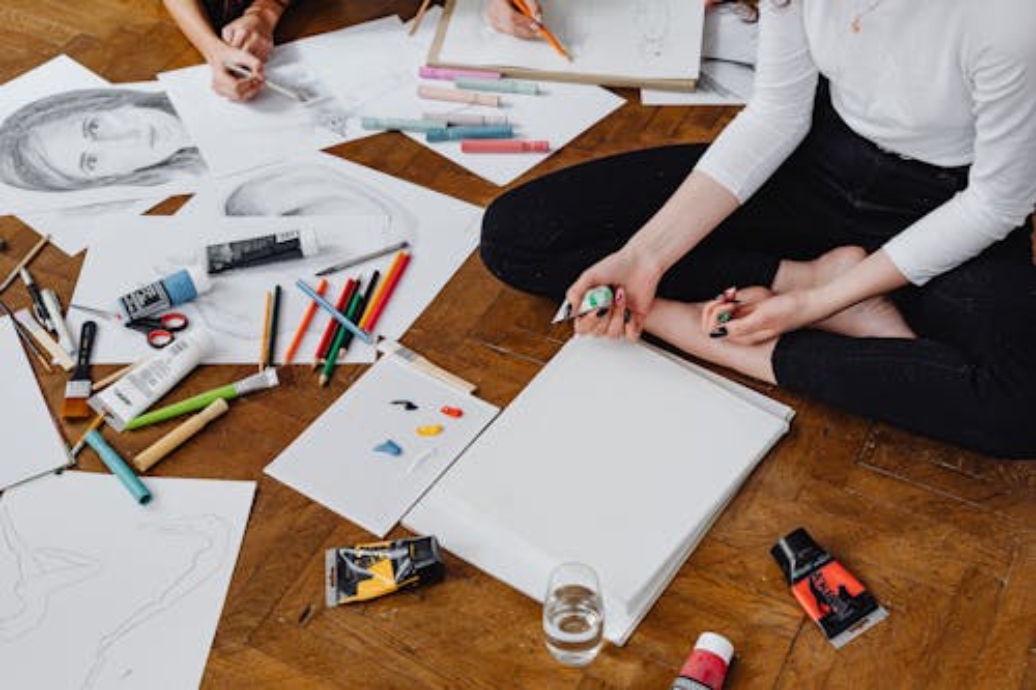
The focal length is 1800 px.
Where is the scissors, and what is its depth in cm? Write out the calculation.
Pixel: (148, 324)
Endpoints: (71, 305), (181, 330)
Apparent size = sqrt((181 - 71)^2 + (330 - 305)^2) = 113 px
Physical size: about 11.8 cm
Depth = focal length * physical size / apparent size = 1800 * 11.8 / 113 = 188.0 cm
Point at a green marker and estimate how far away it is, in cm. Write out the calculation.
Pixel: (208, 396)
Endpoints: (127, 425), (276, 376)
Apparent size = sqrt((276 - 127)^2 + (425 - 376)^2) = 157 px
Physical size: about 16.0 cm
Depth = focal length * physical size / apparent size = 1800 * 16.0 / 157 = 183.4 cm
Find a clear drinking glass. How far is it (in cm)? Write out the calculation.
Pixel: (574, 614)
Endpoints: (572, 564), (574, 666)
Apparent size = sqrt((574 - 572)^2 + (666 - 564)^2) = 102 px
Physical size: about 9.0 cm
Depth = focal length * physical size / apparent size = 1800 * 9.0 / 102 = 158.8 cm
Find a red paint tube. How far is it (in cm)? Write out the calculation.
Pixel: (827, 589)
Endpoints: (782, 539), (862, 630)
Apparent size = sqrt((862 - 782)^2 + (630 - 539)^2) = 121 px
Physical size: about 11.1 cm
Depth = focal length * physical size / apparent size = 1800 * 11.1 / 121 = 165.1 cm
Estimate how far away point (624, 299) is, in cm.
180.5
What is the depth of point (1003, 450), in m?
1.73
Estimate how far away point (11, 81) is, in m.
2.26
